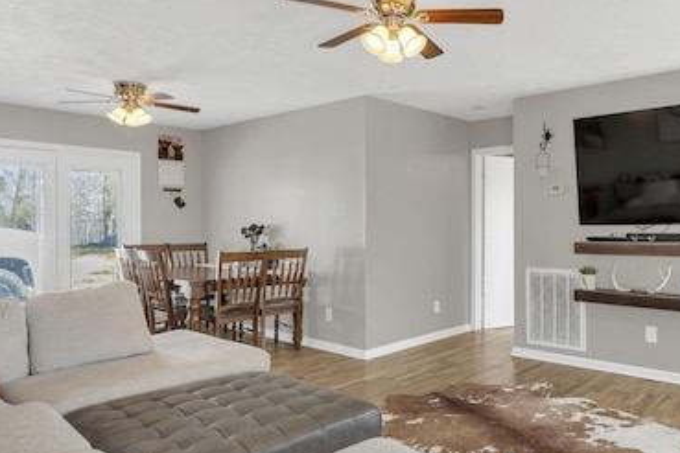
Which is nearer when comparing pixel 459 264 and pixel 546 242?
pixel 546 242

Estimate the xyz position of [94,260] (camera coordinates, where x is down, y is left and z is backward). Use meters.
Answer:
(0.37, 2.52, -6.46)

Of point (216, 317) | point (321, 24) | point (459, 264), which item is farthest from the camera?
point (459, 264)

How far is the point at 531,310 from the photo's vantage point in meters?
4.71

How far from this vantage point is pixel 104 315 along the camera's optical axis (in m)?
3.22

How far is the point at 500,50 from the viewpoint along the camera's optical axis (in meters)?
3.58

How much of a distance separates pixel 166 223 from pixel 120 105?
2.13 m

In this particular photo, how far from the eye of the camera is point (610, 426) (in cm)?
301

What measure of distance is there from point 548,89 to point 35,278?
5.27 metres

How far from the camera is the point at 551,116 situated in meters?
4.59

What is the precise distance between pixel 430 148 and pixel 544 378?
260 centimetres

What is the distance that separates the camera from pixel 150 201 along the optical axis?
22.2 ft

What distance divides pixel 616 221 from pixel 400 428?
2357 mm

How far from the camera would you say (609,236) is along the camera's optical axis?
4.18 metres

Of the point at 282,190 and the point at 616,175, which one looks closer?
the point at 616,175

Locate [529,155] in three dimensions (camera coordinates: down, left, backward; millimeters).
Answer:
(-629, -1689, -4739)

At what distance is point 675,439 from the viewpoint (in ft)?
9.10

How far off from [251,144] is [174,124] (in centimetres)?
99

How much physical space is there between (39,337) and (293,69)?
2420 mm

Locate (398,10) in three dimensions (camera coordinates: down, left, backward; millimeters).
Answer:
(-981, -281, -2547)

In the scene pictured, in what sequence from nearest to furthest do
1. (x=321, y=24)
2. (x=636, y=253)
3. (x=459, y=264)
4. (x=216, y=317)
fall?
(x=321, y=24) → (x=636, y=253) → (x=216, y=317) → (x=459, y=264)

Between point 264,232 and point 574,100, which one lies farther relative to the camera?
point 264,232

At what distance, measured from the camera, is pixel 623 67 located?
3781mm
